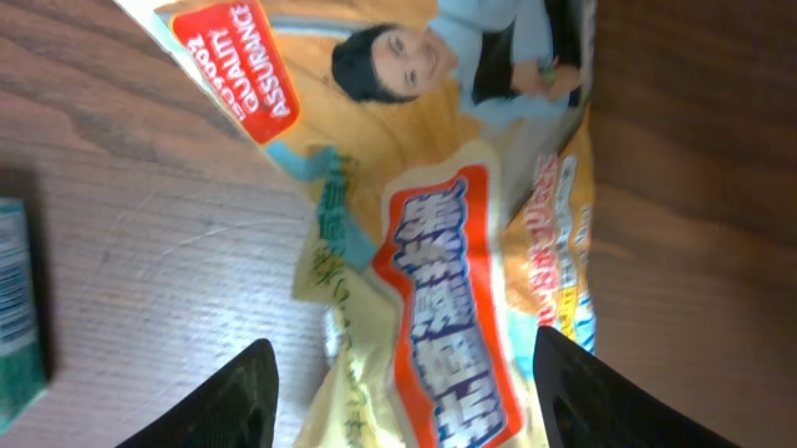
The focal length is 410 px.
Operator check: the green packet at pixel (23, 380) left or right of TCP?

Left.

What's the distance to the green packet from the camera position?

0.134 m.

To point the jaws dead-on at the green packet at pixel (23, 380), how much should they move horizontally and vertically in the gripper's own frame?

Left by 0.125 m, down by 0.033 m.

